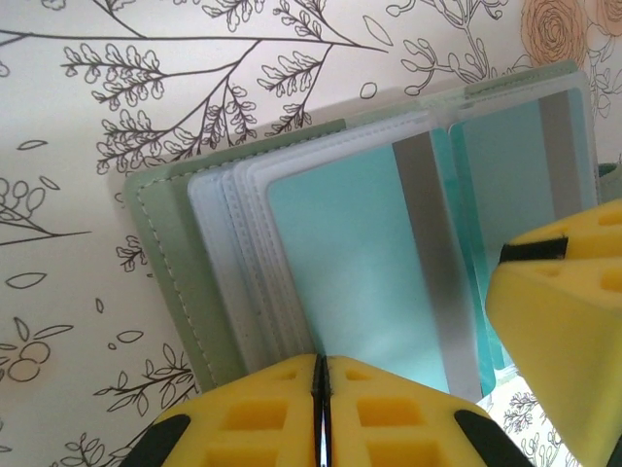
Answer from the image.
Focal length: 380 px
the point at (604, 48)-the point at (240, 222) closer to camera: point at (240, 222)
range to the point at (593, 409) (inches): 2.6
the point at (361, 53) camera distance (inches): 4.2
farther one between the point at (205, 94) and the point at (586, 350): point at (205, 94)
